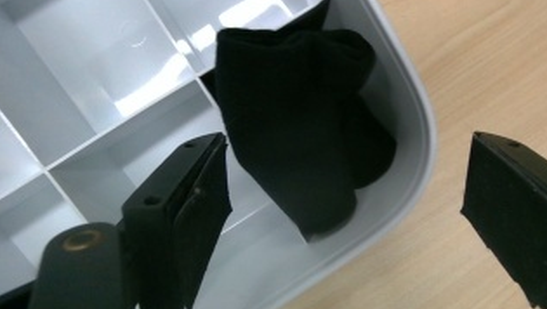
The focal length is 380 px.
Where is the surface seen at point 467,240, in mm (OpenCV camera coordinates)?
(114, 50, 212)

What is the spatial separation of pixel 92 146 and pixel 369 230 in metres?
0.11

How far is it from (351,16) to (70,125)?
128 millimetres

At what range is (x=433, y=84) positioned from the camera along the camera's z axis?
197mm

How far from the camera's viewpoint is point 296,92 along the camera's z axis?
11.8cm

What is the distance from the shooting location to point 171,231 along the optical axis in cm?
6.9

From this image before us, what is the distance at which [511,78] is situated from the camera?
0.653 feet

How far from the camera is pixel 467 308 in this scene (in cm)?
21.8

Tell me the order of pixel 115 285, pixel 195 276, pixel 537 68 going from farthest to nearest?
1. pixel 537 68
2. pixel 195 276
3. pixel 115 285

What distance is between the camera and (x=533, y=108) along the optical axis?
0.20 m

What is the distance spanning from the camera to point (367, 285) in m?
0.21

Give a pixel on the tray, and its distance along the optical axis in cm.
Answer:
[73, 37], 18.3 cm

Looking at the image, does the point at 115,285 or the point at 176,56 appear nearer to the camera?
the point at 115,285

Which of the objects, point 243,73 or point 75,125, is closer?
point 243,73

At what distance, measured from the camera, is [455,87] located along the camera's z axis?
198 mm

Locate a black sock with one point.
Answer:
(299, 134)

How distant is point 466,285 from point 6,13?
10.93 inches

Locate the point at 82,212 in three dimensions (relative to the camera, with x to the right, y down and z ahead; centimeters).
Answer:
(-6.7, 2.0, 14.1)

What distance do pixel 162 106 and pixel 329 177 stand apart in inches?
3.02
